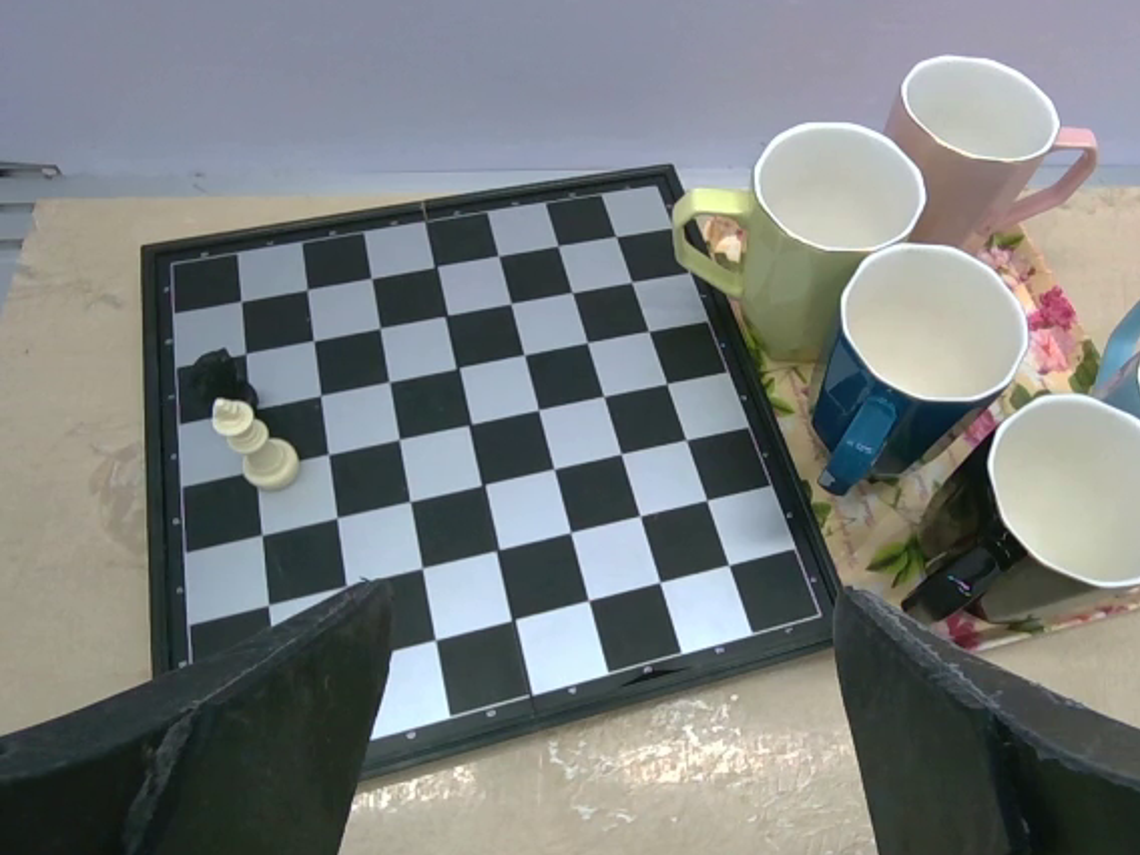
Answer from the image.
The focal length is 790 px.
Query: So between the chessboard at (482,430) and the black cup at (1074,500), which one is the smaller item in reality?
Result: the black cup
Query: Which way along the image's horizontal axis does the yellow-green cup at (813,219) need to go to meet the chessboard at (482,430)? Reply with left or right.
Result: left
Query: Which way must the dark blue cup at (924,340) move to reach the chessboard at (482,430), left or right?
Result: left
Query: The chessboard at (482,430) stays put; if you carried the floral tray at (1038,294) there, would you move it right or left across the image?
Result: left
